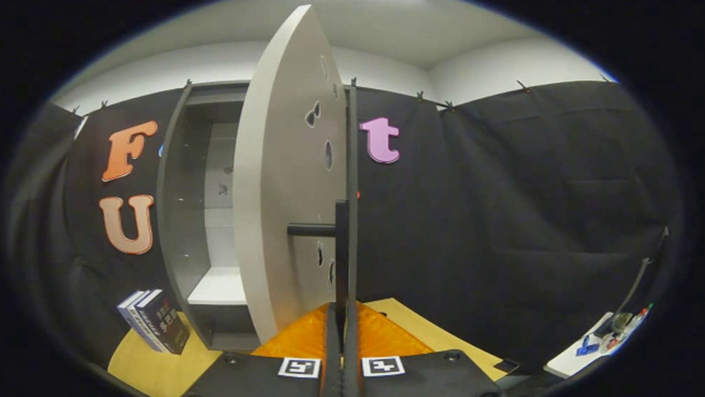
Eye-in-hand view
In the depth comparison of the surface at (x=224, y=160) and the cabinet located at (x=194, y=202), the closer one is the cabinet located at (x=194, y=202).
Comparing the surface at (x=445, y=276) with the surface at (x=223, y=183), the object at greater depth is the surface at (x=445, y=276).
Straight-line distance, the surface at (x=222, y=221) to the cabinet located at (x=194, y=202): thirteen centimetres.
